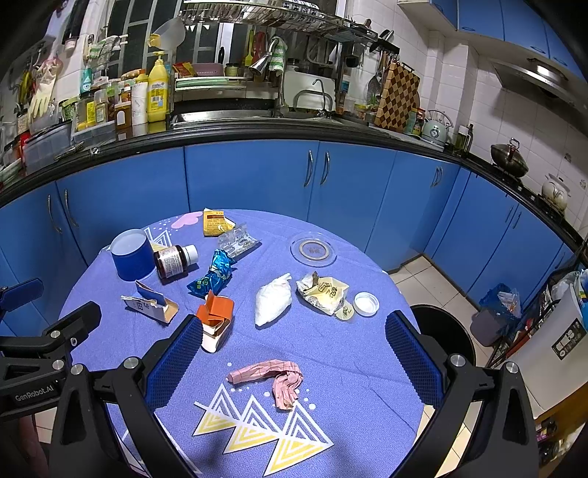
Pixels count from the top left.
Point to the crumpled pink paper, then give the depth in cm. Write 'can't see it' for anything that's not in the picture.
=> column 285, row 369, 22 cm
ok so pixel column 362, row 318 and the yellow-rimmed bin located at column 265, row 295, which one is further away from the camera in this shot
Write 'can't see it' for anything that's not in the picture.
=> can't see it
How far away from the viewer does pixel column 419, row 387 sit? Round it.
=> 7 cm
Give a pixel on a yellow wrapper, and its distance along the optical axis in cm. Write 'can't see it' for anything that's not in the picture.
=> column 323, row 292, 32 cm
Where in the image do you see a black bin, and how far from the camera (in cm)? Write 'can't see it' for anything that's not in the picture.
=> column 445, row 331, 41 cm
Pixel column 439, row 217 and the white lid located at column 366, row 304: which of them is farther from the lens? Write 'can't see it' for anything that's not in the picture.
=> pixel column 439, row 217
